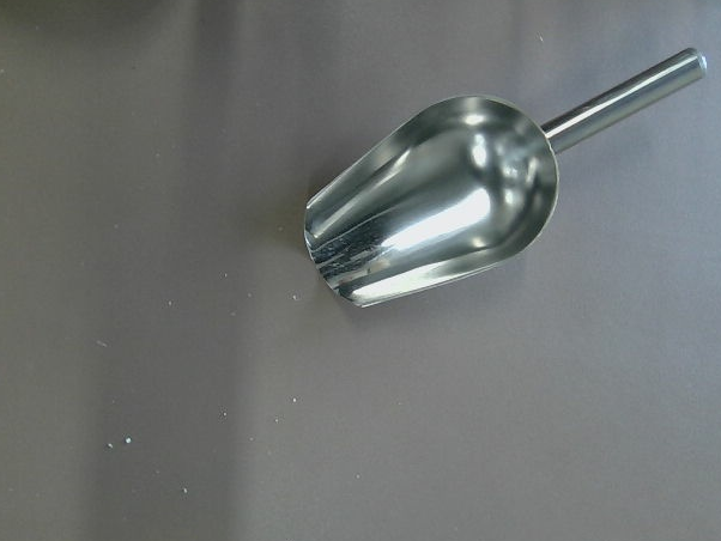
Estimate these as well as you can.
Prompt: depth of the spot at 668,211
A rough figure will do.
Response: around 36 cm

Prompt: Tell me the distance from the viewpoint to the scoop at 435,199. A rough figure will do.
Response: around 33 cm

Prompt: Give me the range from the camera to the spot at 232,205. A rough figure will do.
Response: around 34 cm

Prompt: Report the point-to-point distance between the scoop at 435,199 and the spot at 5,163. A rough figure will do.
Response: around 26 cm

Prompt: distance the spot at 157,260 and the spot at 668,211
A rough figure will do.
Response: around 32 cm

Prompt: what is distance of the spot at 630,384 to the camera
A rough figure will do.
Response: around 36 cm

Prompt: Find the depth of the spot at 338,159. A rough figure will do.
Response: around 34 cm

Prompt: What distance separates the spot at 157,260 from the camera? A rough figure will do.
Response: around 34 cm

